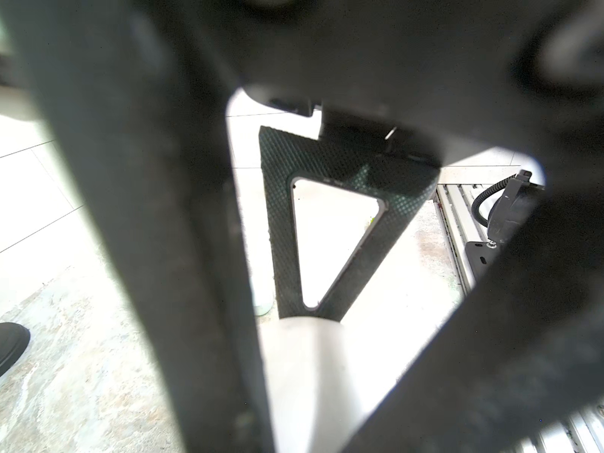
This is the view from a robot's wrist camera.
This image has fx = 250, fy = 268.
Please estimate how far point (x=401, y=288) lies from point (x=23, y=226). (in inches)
Best guess: 26.5 in.
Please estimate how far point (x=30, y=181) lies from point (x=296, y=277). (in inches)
Best guess: 25.3 in.
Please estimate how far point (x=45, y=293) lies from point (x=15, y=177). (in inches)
Best guess: 7.8 in.
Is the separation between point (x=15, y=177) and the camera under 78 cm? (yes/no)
Yes
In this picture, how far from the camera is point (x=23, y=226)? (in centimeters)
48.3 cm, roughly.
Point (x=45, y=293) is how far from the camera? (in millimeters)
Close to 465 mm.
